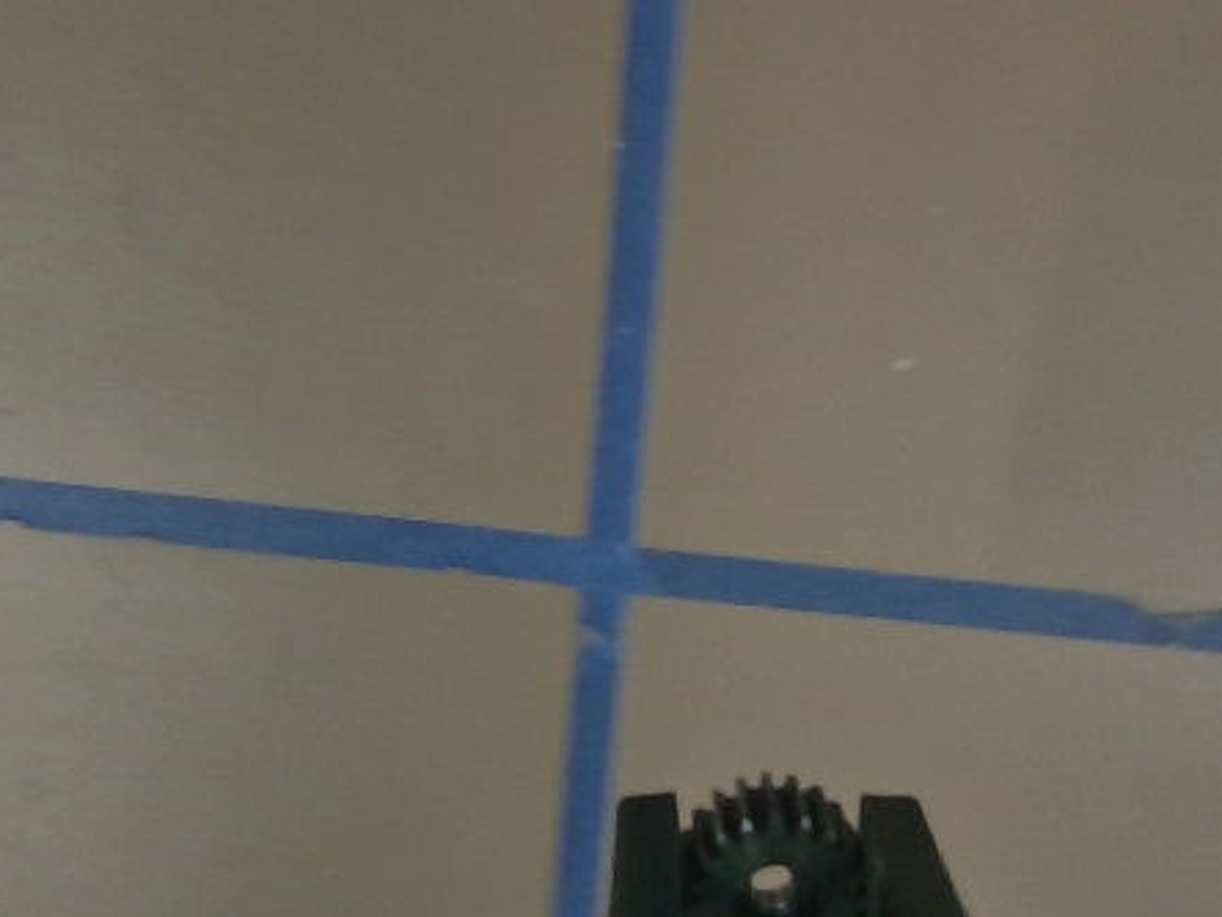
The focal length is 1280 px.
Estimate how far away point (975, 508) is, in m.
0.253
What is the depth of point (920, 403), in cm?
24.9
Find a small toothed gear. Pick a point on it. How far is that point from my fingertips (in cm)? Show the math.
Where the fingertips would meet: pixel (768, 877), depth ≈ 16.0 cm
Small toothed gear: pixel (774, 868), depth ≈ 14.3 cm
Forward = object depth - fingertip depth = 14.3 - 16.0 = -1.7 cm
Right of the fingertips ≈ -0.1 cm
Down from the fingertips ≈ -0.7 cm
Total distance = √(forward² + right² + down²) = √((-1.7)² + (-0.1)² + (-0.7)²) = 1.8 cm
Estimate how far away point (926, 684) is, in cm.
26.1
